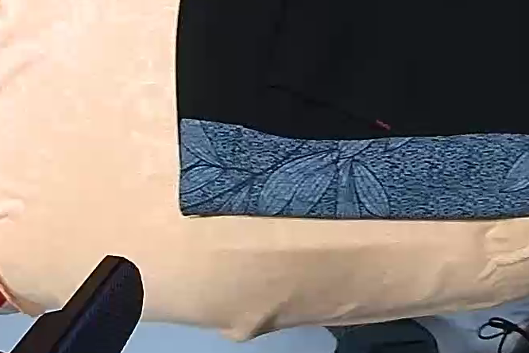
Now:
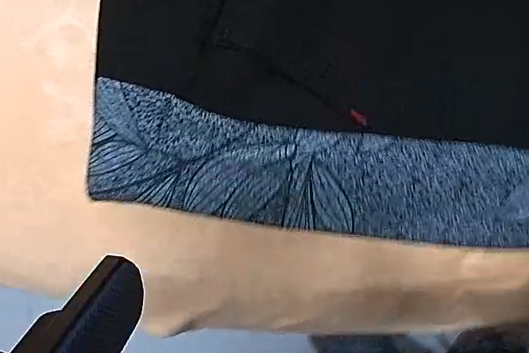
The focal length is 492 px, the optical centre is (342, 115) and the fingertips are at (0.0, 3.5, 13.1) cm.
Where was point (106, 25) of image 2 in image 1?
[182, 81]
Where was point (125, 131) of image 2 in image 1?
[207, 157]
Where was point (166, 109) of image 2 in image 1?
[237, 136]
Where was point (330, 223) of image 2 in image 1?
[371, 208]
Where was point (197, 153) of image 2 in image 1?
[264, 166]
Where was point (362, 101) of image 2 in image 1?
[386, 112]
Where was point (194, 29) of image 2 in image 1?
[250, 75]
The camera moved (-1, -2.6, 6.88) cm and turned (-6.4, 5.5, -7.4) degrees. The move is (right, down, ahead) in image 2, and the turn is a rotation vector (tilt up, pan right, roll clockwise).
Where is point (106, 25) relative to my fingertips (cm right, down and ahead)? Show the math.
In image 1: (182, 81)
Lens distortion: too large to triangulate
Depth ~ 21.2 cm
Right of the camera ~ -11.3 cm
Down from the camera ~ -4.3 cm
Offset = (right, down, depth) - fingertips = (-11.3, -4.3, 21.2) - (0.0, 3.5, 13.1) = (-11.3, -7.8, 8.1) cm
Between the fingers? no
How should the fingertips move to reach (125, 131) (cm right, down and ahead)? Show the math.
In image 1: (207, 157)
Lens distortion: noticeable, but triangulation still works here
With the camera's turn undone = (207, 157) rotated by (6.4, -5.5, 7.4) degrees = (154, 81)
Shift in y = 81 - 131 = -50 px
Pixels from centre = 81 - 115 = -34 px
Depth = (focal length * move down - pixels from centre * move ahead) / shift = (492 * (-2.6) - (-34) * 6.88) / (-50) = (-1279.2 - (-233.92)) / (-50) = -1045.28 / (-50) = 20.9 cm
Right of the camera ~ -10.0 cm
Down from the camera ~ 0.8 cm
Offset = (right, down, depth) - fingertips = (-10.0, 0.8, 20.9) - (0.0, 3.5, 13.1) = (-10.0, -2.7, 7.8) cm
Between the fingers? no
